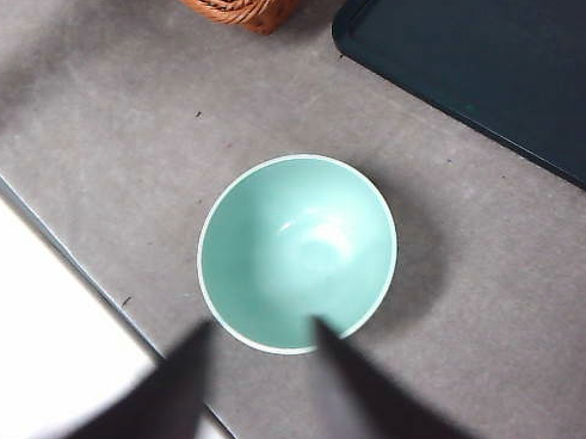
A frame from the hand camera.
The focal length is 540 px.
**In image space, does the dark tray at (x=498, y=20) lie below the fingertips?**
No.

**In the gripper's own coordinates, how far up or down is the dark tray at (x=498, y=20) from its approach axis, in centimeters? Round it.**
You'd move 6 cm up.

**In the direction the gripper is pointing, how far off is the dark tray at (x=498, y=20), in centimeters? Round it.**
Estimated 29 cm.

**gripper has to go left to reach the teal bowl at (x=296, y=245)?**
No

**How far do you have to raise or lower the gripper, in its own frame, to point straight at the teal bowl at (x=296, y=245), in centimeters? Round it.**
Go 9 cm down.

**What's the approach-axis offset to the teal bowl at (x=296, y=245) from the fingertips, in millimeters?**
Approximately 227 mm.

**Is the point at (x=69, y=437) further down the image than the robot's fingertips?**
Yes.

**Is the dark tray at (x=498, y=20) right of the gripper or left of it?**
Right, I think.

